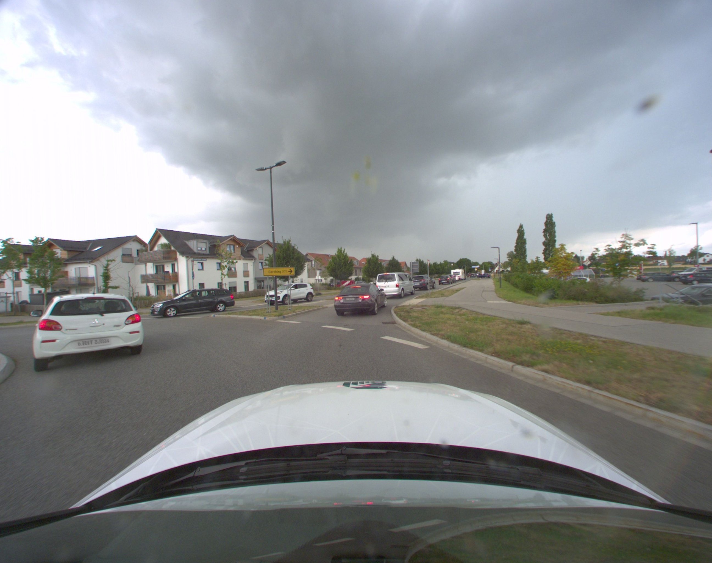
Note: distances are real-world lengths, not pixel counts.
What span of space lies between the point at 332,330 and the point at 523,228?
281 feet

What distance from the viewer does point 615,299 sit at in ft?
40.1

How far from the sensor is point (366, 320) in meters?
10.4

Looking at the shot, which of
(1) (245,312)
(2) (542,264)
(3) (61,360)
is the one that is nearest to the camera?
(3) (61,360)

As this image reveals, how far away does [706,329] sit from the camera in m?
6.23

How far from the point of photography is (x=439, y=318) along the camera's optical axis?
933cm

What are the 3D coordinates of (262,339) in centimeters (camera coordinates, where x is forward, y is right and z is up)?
(735, -273, -162)

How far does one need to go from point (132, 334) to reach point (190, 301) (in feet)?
37.5

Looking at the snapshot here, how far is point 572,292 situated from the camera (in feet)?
46.8

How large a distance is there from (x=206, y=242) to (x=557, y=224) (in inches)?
3362

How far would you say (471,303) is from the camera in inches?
521

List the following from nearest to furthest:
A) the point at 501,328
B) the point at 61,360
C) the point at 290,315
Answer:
the point at 61,360, the point at 501,328, the point at 290,315

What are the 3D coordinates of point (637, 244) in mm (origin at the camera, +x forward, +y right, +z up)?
(14866, 15429, 1929)

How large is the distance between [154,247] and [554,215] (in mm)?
91419

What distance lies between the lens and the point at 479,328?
23.7 feet

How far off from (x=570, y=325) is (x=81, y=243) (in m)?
58.0

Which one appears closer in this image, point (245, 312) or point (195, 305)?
point (245, 312)

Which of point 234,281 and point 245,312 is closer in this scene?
point 245,312

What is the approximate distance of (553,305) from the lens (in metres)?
11.8

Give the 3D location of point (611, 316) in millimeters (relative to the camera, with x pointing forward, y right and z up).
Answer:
(8371, 7876, -1143)

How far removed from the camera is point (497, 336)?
20.7 feet

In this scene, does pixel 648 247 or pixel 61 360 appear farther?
pixel 648 247

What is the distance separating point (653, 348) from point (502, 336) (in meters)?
2.42
